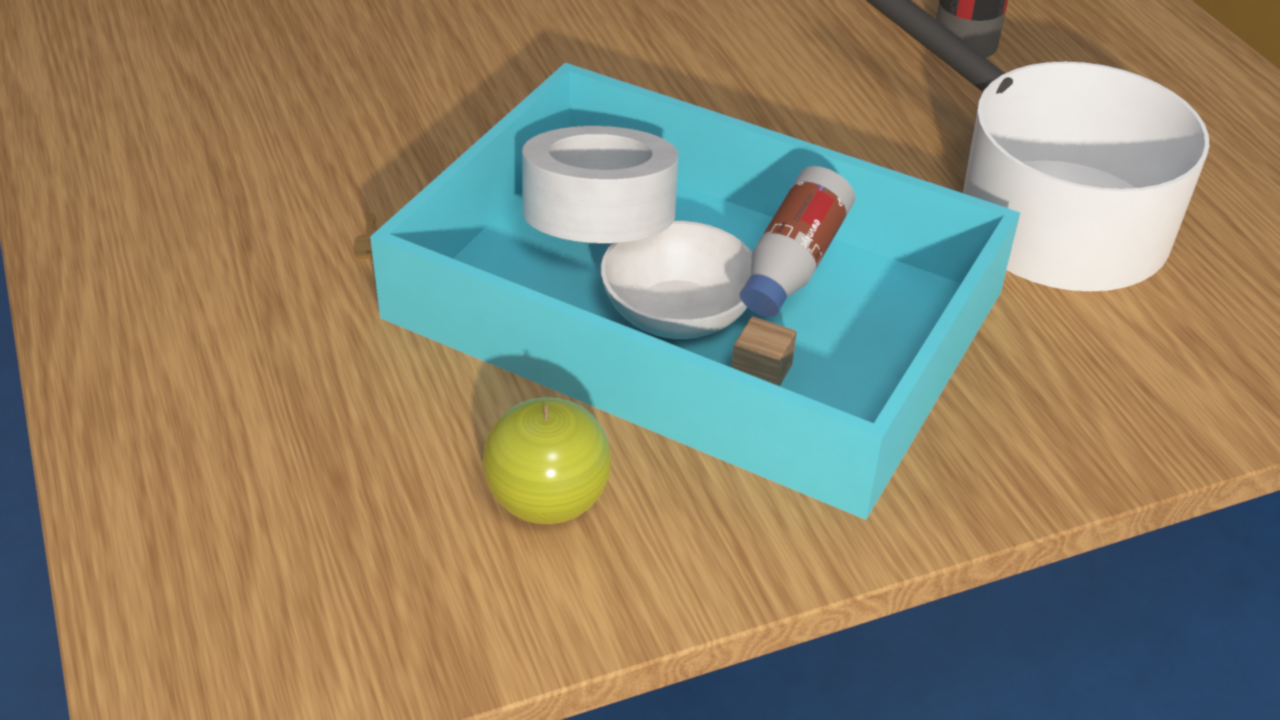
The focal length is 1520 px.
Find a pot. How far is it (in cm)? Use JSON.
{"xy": [1078, 146], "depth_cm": 124.5}
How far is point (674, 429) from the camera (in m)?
1.011
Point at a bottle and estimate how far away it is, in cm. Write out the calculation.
Position in the image: (796, 239)
Edges: (753, 311), (836, 173)
Size in pixels = √((836 − 753)² + (311 − 173)²) = 161 px
Physical size ≈ 11.6 cm
Depth = focal length × physical size ÷ size in pixels = 1520 × 11.6 ÷ 161 = 109.5 cm
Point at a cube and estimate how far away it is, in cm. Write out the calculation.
Position in the image: (764, 350)
Edges: (737, 339), (792, 360)
Size in pixels = √((792 − 737)² + (360 − 339)²) = 59 px
Physical size ≈ 4.0 cm
Depth = focal length × physical size ÷ size in pixels = 1520 × 4.0 ÷ 59 = 103.1 cm
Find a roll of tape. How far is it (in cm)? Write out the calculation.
Position in the image: (599, 193)
Edges: (522, 184), (676, 184)
Size in pixels = 676 − 522 = 154 px
Physical size ≈ 11.1 cm
Depth = focal length × physical size ÷ size in pixels = 1520 × 11.1 ÷ 154 = 109.6 cm
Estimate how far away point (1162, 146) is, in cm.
119.4
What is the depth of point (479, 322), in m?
1.045
